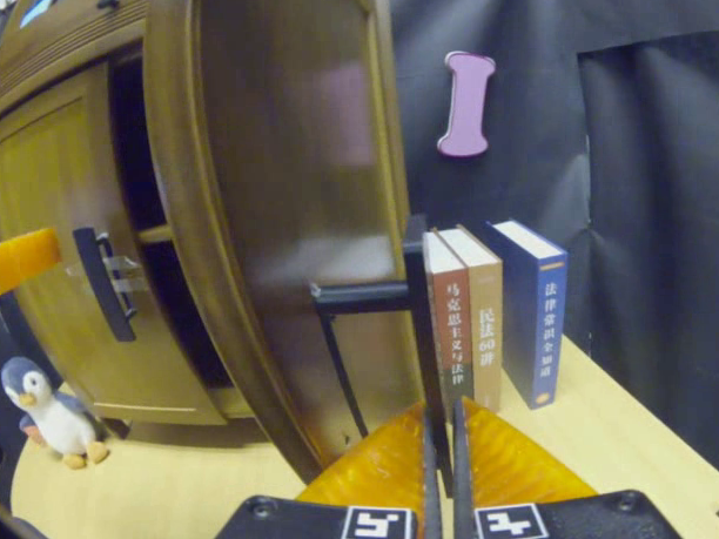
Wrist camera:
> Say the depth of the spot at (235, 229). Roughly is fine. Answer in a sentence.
Looking through the camera, the spot at (235, 229) is about 4 inches away.
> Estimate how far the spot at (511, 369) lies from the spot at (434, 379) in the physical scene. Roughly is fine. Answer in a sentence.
The direct distance between the spot at (434, 379) and the spot at (511, 369) works out to 20 inches.
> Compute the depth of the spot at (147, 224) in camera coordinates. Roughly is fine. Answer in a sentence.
The camera sees the spot at (147, 224) at a depth of 15 inches.
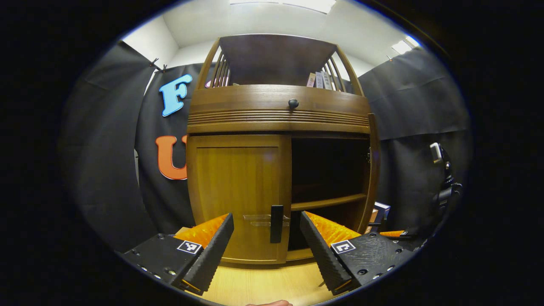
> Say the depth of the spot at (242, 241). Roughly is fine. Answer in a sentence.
Looking through the camera, the spot at (242, 241) is about 12 inches away.
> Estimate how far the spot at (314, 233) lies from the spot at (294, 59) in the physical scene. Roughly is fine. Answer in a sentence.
The direct distance between the spot at (294, 59) and the spot at (314, 233) works out to 30 inches.
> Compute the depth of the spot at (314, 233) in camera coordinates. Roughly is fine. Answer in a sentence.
The camera sees the spot at (314, 233) at a depth of 4 inches.
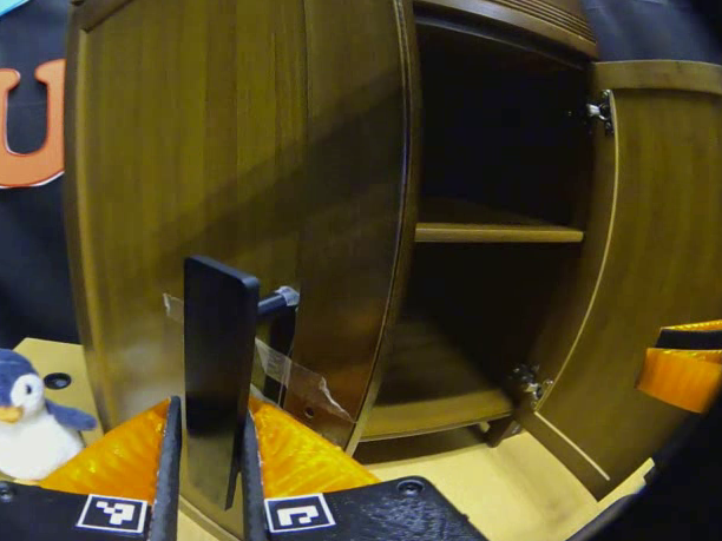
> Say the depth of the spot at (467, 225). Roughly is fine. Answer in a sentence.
Looking through the camera, the spot at (467, 225) is about 13 inches away.
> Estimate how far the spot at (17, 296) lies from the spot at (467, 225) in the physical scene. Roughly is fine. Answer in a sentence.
The direct distance between the spot at (467, 225) and the spot at (17, 296) works out to 30 inches.
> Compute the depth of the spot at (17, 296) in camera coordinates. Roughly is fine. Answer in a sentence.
The camera sees the spot at (17, 296) at a depth of 20 inches.
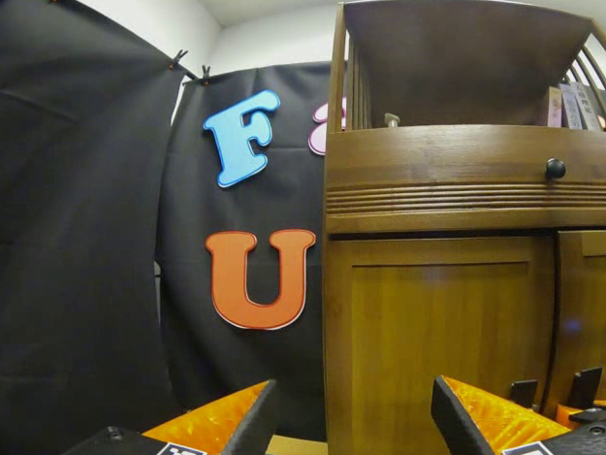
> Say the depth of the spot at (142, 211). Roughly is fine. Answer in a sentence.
Looking through the camera, the spot at (142, 211) is about 28 inches away.
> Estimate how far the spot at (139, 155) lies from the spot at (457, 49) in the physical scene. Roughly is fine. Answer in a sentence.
The direct distance between the spot at (457, 49) and the spot at (139, 155) works out to 32 inches.
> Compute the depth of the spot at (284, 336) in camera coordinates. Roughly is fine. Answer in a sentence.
The camera sees the spot at (284, 336) at a depth of 27 inches.
